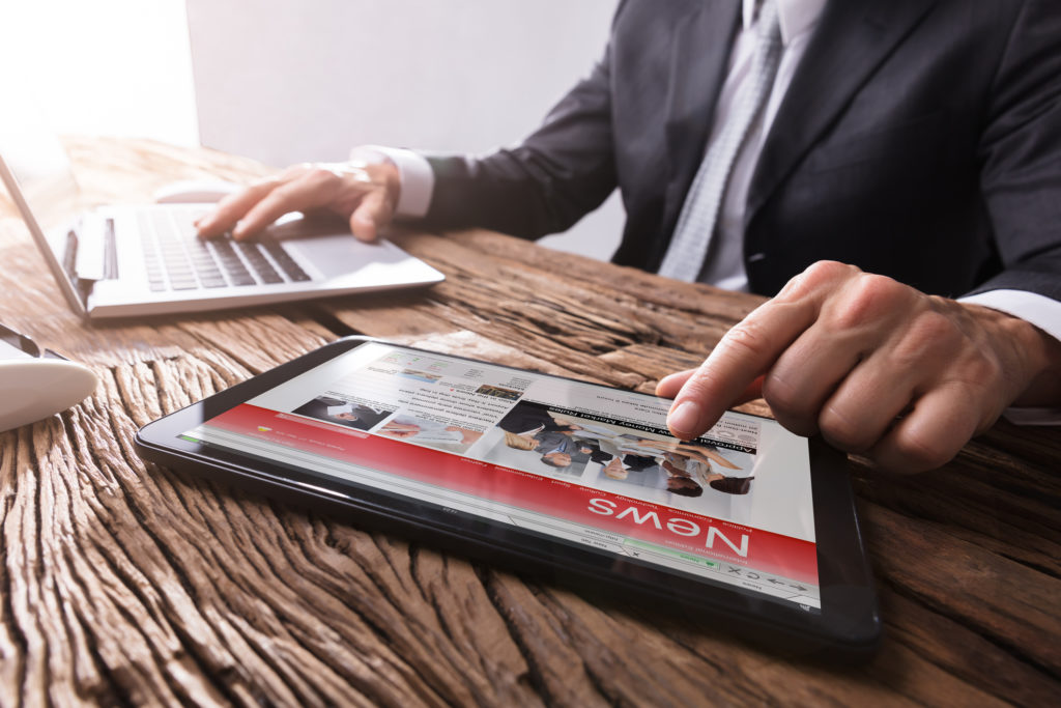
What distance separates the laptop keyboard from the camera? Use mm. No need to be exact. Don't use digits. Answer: Eight hundred sixty-four millimetres
